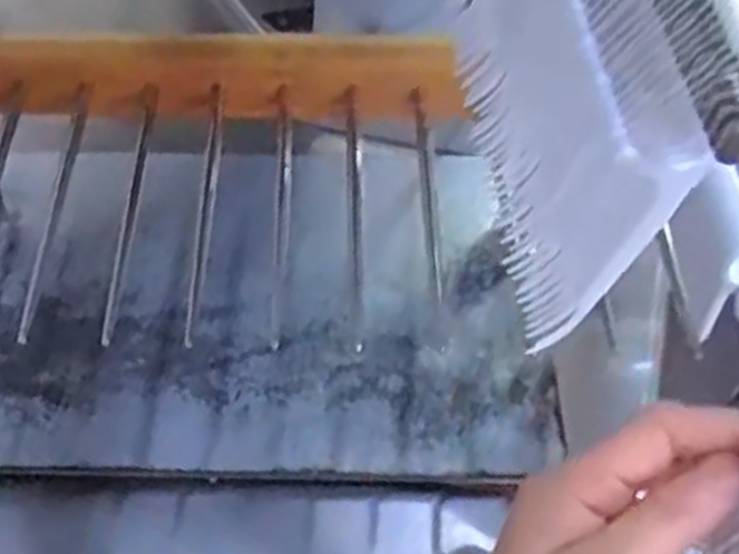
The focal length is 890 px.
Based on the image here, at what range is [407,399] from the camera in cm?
42.1

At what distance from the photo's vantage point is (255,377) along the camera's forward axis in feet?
1.384

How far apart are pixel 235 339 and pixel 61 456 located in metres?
0.101

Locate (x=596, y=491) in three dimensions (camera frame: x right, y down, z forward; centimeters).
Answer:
(7.0, 6.8, 27.9)

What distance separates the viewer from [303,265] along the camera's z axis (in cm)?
46.4

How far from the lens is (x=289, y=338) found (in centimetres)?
43.7

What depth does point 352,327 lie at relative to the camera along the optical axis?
44.4 centimetres

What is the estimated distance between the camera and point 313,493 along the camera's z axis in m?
0.408

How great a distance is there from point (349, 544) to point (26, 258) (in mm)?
224

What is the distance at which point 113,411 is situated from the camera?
406 millimetres

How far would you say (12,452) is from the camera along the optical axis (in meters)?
0.387

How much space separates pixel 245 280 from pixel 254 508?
0.121 metres

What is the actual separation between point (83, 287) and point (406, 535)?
0.666ft

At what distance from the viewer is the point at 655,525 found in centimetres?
26.7

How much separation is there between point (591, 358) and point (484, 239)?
0.084 meters

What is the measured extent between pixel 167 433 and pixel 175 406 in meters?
0.015

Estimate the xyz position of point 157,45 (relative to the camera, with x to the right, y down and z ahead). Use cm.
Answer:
(-9.2, -9.7, 38.2)

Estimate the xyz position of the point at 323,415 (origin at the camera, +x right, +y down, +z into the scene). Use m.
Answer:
(-0.023, 0.066, 0.413)
